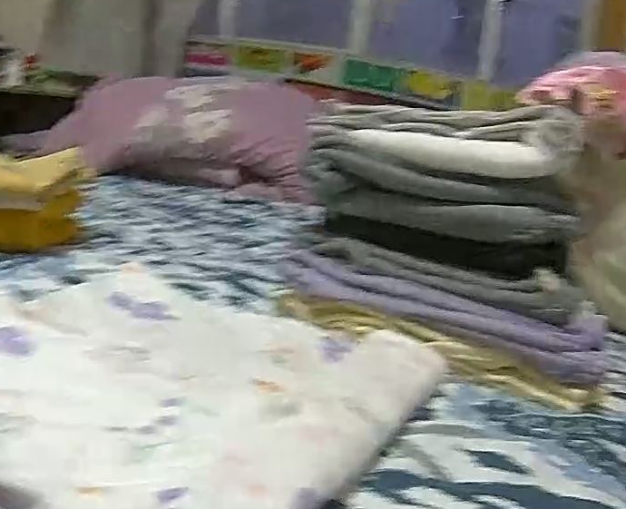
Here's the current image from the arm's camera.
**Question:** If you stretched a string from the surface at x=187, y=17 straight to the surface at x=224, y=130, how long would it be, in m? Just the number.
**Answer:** 0.72

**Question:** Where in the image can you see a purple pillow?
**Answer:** x=190, y=119

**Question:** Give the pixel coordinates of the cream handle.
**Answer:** Can't see any cream handle.

